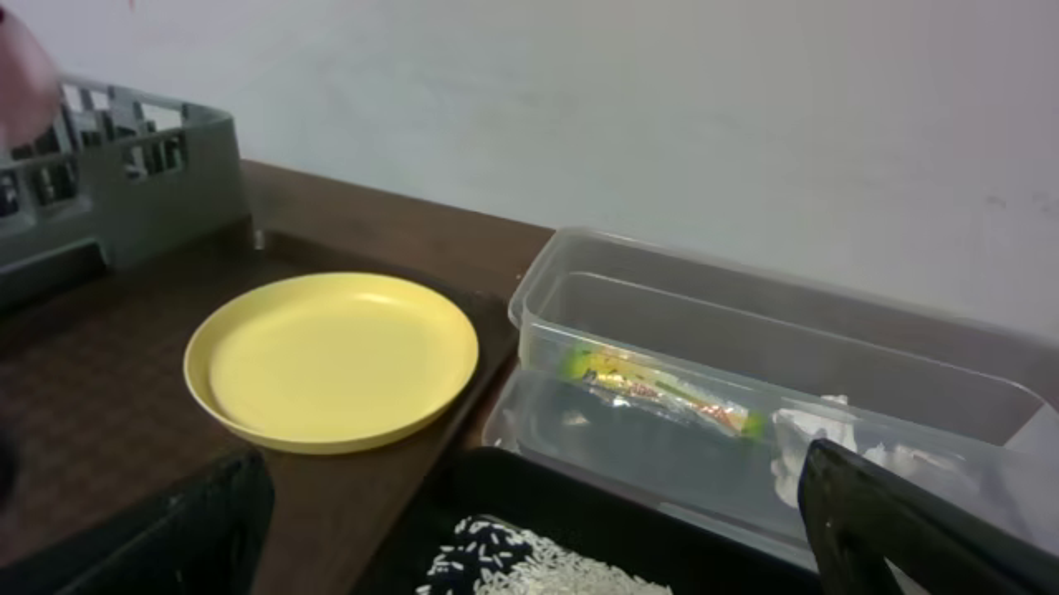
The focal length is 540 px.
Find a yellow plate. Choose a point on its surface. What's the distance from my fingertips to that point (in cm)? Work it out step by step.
Where the fingertips would meet: at (523, 492), depth ≈ 9.5 cm
Yellow plate: at (333, 357), depth ≈ 37.5 cm
Forward = object depth − fingertip depth = 37.5 − 9.5 = 28.0 cm
Right of the fingertips ≈ -13.3 cm
Down from the fingertips ≈ 0.9 cm
Total distance = √(forward² + right² + down²) = √(28.0² + (-13.3)² + 0.9²) = 31.0 cm
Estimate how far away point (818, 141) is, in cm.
51.8
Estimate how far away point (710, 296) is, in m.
0.370
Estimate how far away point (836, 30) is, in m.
0.472
